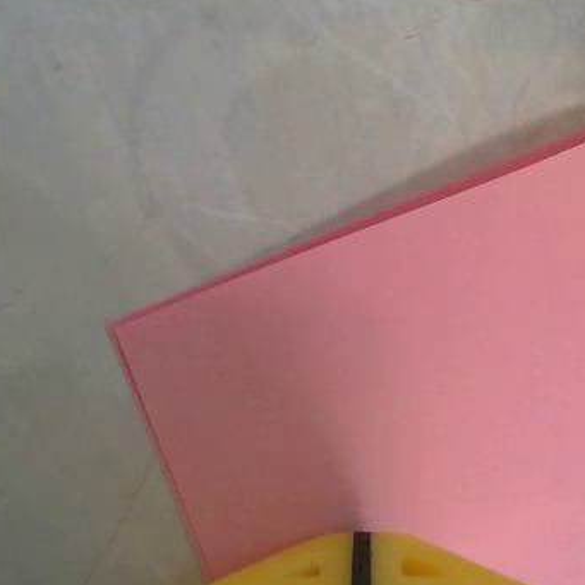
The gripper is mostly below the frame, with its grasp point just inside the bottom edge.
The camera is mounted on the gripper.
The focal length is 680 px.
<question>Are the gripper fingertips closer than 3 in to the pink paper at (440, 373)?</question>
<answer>Yes</answer>
